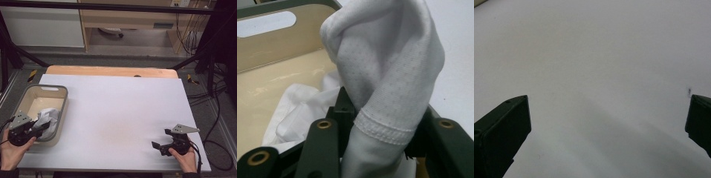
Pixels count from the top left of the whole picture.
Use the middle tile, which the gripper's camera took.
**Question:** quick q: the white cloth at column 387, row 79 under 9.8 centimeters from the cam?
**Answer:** yes

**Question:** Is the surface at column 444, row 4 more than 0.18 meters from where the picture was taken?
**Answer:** yes

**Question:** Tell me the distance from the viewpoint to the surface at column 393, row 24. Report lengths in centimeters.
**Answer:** That's 7.6 centimeters.

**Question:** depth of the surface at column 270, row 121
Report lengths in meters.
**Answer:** About 0.211 meters.

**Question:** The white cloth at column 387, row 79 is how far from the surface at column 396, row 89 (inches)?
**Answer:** That's roughly 0.2 inches.

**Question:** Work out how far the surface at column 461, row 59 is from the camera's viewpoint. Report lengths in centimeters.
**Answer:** 27.7 centimeters, roughly.

